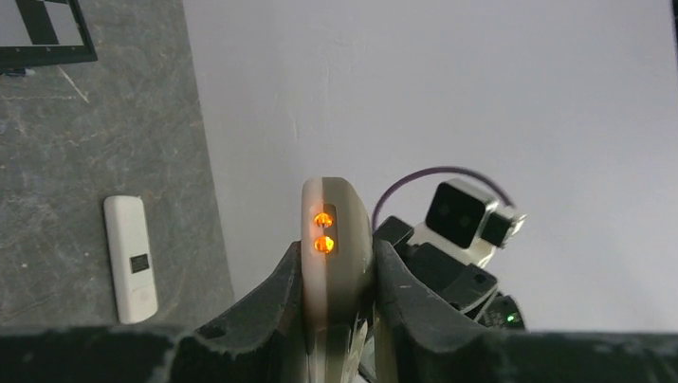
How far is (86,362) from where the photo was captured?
0.034 metres

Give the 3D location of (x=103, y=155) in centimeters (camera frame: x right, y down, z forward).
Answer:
(-24.9, -3.8, 43.7)

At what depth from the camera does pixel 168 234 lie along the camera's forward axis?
556mm

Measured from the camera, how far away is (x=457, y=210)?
1.002 ft

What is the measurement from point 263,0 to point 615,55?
0.684m

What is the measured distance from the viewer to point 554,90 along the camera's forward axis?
30.60 inches

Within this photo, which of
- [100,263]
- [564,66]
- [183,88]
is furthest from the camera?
[564,66]

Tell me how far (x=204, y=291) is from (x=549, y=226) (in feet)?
2.131

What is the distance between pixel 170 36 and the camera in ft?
2.209

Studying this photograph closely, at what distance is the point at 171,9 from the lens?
2.272 feet

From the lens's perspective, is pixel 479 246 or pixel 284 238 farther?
pixel 284 238

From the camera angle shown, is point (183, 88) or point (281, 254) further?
point (281, 254)

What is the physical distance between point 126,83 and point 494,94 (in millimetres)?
627

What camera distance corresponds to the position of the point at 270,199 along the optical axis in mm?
808

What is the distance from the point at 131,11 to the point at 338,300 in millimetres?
587

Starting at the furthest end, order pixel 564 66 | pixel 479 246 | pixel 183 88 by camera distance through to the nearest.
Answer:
pixel 564 66 → pixel 183 88 → pixel 479 246

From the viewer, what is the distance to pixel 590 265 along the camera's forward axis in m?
0.793

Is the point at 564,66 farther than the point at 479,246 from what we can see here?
Yes

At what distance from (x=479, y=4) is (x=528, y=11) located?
95 millimetres

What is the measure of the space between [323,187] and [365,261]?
0.083ft

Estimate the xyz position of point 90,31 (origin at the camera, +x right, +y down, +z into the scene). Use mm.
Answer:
(-270, -174, 450)

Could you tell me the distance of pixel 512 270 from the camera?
802 millimetres

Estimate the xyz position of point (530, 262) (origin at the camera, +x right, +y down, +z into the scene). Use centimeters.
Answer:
(38.0, 14.1, 79.9)
